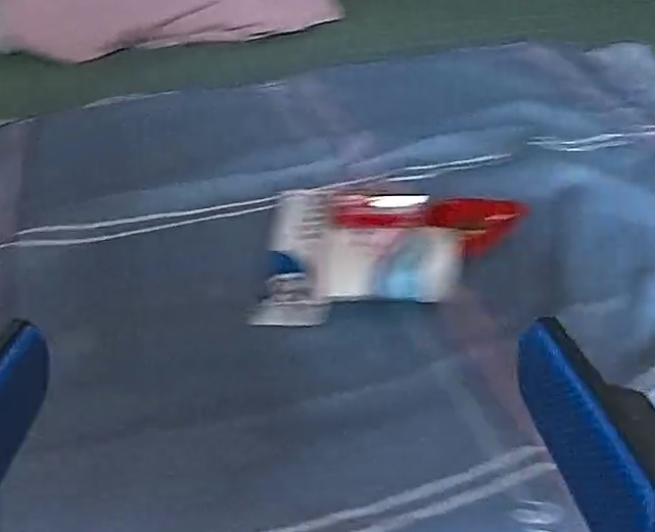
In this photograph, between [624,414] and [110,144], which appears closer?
[624,414]

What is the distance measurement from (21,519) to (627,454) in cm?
32.8

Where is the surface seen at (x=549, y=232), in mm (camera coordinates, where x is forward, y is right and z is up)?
(494, 181, 23)

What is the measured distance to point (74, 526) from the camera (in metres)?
0.30

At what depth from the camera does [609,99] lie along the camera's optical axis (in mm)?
679

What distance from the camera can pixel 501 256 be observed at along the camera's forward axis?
0.48 metres

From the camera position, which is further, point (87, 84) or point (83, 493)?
point (87, 84)

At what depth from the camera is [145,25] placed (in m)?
0.83

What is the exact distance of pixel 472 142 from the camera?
1.980 feet

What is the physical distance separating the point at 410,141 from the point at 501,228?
0.608 feet

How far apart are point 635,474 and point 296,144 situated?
0.57 metres

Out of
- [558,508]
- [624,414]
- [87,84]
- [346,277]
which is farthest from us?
[87,84]

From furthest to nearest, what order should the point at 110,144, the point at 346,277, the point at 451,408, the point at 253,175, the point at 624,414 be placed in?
the point at 110,144 > the point at 253,175 > the point at 346,277 > the point at 451,408 > the point at 624,414

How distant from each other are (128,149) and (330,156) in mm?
212

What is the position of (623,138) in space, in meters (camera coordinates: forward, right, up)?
(0.607, 0.317, 0.124)

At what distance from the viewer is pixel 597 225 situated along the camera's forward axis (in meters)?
0.49

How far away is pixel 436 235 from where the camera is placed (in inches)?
17.02

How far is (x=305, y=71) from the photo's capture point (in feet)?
2.52

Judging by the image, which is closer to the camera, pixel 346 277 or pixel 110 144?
pixel 346 277

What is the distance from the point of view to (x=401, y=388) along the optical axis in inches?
15.13

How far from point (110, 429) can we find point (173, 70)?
1.849ft

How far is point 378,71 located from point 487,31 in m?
0.23

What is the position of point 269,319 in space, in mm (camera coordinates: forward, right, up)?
(433, -40, -37)
